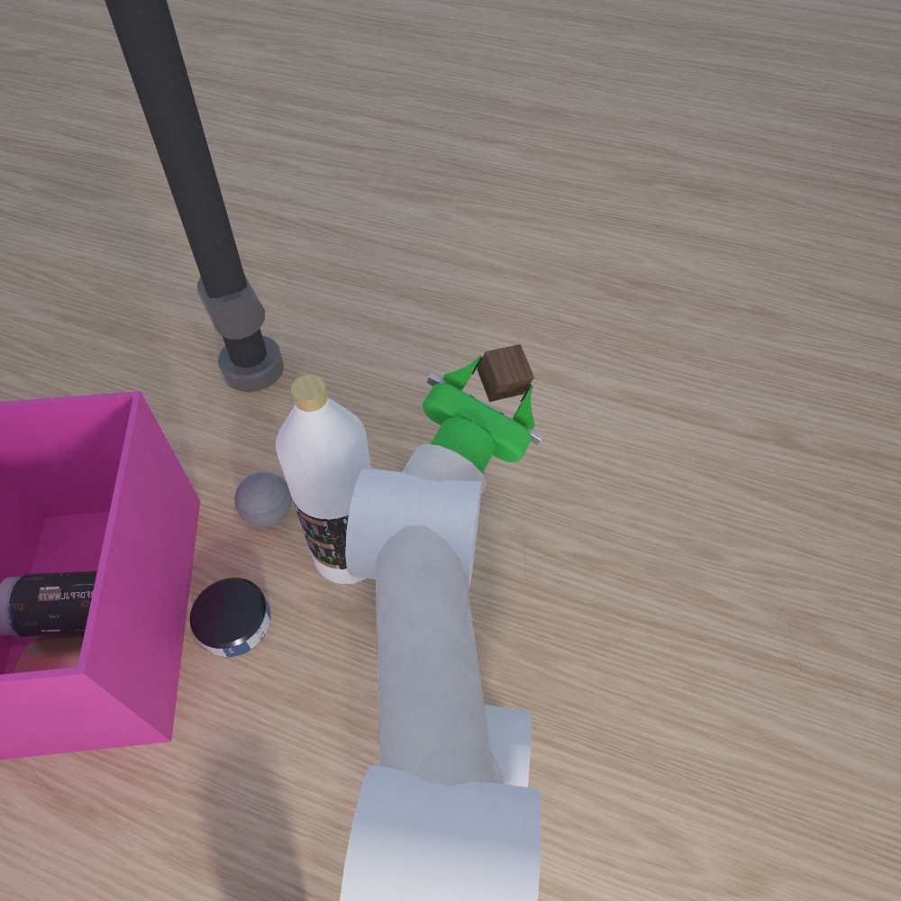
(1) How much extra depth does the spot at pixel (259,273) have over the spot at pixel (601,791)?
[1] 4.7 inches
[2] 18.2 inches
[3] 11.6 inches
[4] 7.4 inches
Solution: 2
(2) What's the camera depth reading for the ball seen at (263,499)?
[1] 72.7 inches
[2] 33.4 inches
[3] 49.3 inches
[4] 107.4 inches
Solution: 2
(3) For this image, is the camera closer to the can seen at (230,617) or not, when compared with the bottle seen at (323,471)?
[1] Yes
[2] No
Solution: 2
